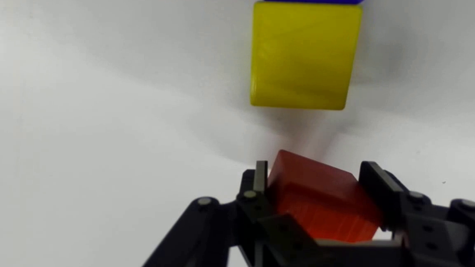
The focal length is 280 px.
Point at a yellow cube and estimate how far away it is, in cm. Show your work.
Location: (305, 32)
Edge pixels: (252, 53), (353, 57)
Size in the image = sqrt((353 - 252)**2 + (57 - 53)**2) = 101 px
Actual size ~ 4.8 cm
Depth = focal length * actual size / size in the image = 280 * 4.8 / 101 = 13.3 cm
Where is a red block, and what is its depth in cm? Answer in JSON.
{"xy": [315, 190], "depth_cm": 13.6}
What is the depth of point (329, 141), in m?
0.209
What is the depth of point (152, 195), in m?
0.238
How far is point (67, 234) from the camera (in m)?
0.263
